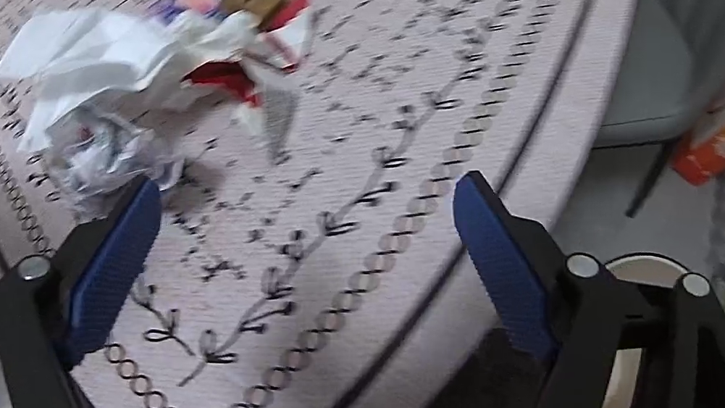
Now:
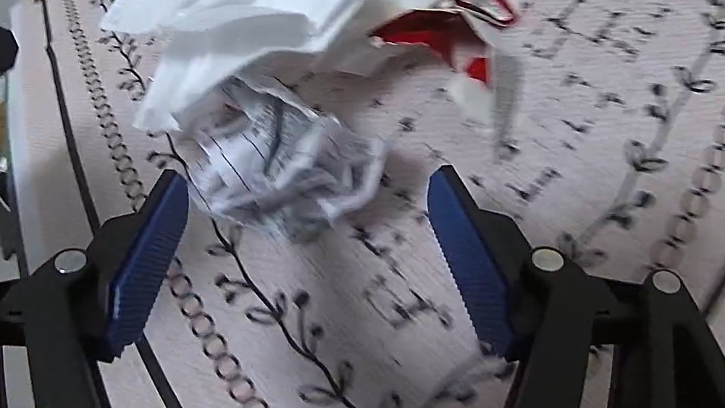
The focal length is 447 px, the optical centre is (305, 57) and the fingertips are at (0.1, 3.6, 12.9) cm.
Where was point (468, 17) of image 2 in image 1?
[247, 65]
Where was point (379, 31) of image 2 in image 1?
[189, 76]
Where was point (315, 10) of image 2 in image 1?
[141, 61]
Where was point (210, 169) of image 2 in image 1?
[71, 173]
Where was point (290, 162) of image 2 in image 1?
[120, 158]
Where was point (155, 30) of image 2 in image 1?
[34, 75]
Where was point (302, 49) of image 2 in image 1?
[132, 88]
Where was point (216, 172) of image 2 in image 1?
[75, 174]
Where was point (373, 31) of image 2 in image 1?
[185, 77]
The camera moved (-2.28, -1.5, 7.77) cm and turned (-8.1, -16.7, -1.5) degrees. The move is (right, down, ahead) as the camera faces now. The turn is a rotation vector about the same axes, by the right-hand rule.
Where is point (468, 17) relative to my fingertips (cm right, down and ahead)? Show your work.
Match in image 1: (247, 65)
Lens distortion: too large to triangulate
Estimated depth ~ 16.1 cm
Right of the camera ~ 6.2 cm
Down from the camera ~ -1.5 cm
Offset = (right, down, depth) - fingertips = (6.2, -1.5, 16.1) - (0.1, 3.6, 12.9) = (6.1, -5.1, 3.2) cm
Is that point where the fingertips would close? no
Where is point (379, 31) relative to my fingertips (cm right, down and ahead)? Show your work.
Match in image 1: (189, 76)
Lens distortion: too large to triangulate
Estimated depth ~ 18.2 cm
Right of the camera = (x - centre x) * depth / focal length = (379 - 305) * 18.2 / 447 = 3.0 cm
Down from the camera = (y - centre y) * depth / focal length = (31 - 57) * 18.2 / 447 = -1.1 cm
Offset = (right, down, depth) - fingertips = (3.0, -1.1, 18.2) - (0.1, 3.6, 12.9) = (2.9, -4.7, 5.3) cm
Is that point where the fingertips would close? no
